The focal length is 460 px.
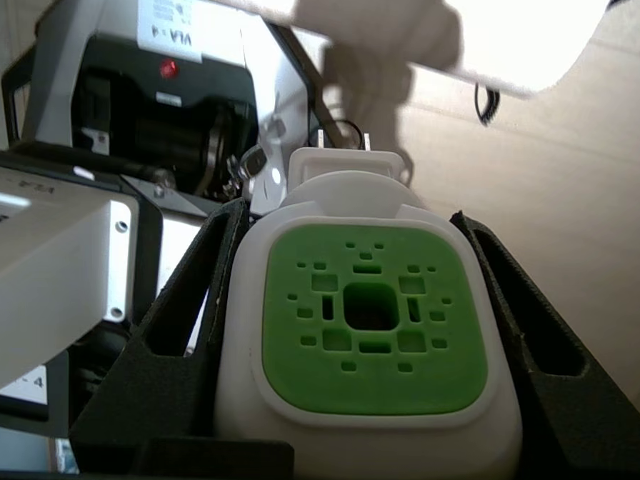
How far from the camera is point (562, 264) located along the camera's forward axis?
44.07 inches

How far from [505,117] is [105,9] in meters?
0.76

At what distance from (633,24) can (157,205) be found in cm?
90.2

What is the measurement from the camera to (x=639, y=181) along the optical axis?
994 millimetres

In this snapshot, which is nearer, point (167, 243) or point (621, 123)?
point (167, 243)

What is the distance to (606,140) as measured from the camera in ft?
3.15

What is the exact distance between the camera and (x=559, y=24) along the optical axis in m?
0.20

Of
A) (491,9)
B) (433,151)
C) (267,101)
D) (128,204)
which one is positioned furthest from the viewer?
(433,151)

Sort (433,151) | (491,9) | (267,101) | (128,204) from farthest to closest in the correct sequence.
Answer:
1. (433,151)
2. (267,101)
3. (128,204)
4. (491,9)

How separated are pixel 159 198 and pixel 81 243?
0.09 m

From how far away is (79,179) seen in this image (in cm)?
41.9

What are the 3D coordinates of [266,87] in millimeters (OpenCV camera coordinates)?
(-83, -239, 722)

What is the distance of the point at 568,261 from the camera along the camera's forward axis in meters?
1.11

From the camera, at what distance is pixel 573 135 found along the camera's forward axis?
3.159 ft

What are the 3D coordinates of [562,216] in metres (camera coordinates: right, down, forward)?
(0.551, -0.053, 1.060)

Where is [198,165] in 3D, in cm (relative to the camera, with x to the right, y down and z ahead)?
(-22.6, -13.9, 85.7)

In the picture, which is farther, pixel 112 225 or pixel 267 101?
pixel 267 101

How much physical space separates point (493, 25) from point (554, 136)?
874 mm

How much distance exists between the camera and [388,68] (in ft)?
3.05

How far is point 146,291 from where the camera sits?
45.7 centimetres

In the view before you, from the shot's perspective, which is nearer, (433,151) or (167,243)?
(167,243)

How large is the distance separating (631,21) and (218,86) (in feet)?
2.44
